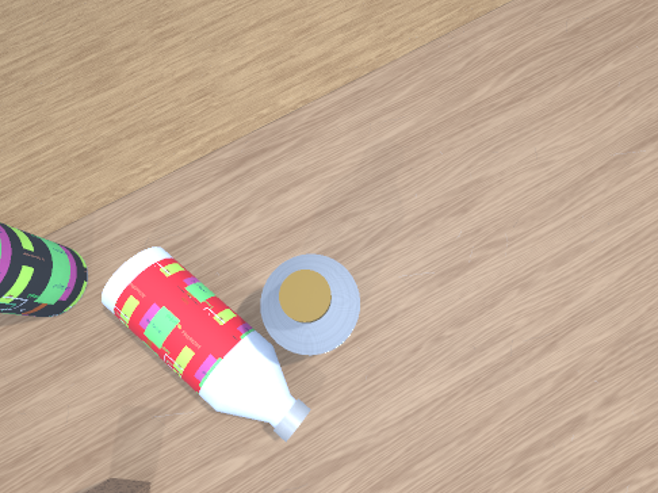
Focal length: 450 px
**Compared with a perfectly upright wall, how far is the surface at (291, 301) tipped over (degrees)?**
90

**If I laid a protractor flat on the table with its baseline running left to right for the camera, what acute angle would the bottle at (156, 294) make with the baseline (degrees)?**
40

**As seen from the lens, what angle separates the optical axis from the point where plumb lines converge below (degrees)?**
12

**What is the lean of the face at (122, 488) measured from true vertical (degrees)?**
0

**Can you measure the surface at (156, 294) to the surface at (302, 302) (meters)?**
0.154

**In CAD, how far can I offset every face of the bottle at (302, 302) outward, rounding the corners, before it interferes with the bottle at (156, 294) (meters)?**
0.011

